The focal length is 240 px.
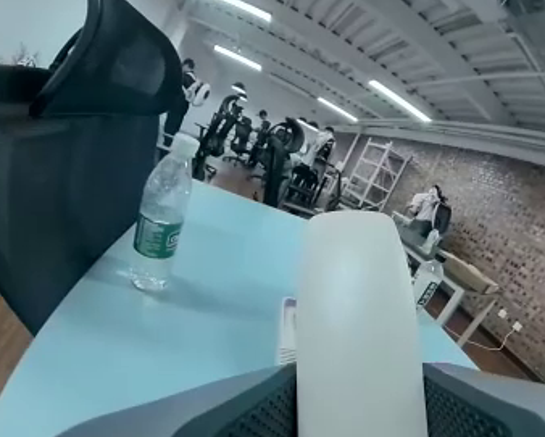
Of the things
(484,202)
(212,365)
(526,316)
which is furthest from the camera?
(484,202)

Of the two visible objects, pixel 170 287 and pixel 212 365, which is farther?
pixel 170 287

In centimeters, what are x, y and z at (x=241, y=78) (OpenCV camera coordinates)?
(-73.5, -270.9, 471.0)

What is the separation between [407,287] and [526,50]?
8.453ft

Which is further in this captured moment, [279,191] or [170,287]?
[279,191]

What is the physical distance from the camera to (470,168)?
308.6 cm

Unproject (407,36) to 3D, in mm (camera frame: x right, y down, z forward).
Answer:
(1264, -2040, 2070)

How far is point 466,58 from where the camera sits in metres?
2.07

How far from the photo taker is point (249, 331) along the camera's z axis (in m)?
0.36

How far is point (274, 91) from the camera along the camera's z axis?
4.82 metres

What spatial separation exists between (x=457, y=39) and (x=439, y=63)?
1.153 feet

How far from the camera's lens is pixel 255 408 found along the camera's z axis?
0.08m

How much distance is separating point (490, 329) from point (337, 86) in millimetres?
5002

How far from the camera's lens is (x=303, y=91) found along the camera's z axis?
4.84 metres

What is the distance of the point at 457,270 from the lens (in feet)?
4.26

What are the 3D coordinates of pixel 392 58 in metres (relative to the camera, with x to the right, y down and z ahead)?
(1.640, -2.539, 3.143)

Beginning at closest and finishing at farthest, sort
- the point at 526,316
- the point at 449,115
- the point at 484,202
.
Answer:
the point at 526,316
the point at 484,202
the point at 449,115

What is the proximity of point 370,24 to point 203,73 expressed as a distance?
3183 millimetres

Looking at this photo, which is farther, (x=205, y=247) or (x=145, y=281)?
(x=205, y=247)

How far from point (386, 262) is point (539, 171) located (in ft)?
12.88

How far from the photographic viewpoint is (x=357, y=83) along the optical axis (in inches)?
174.91

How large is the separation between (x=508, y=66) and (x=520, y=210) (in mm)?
1878

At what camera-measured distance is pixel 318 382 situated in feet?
0.31
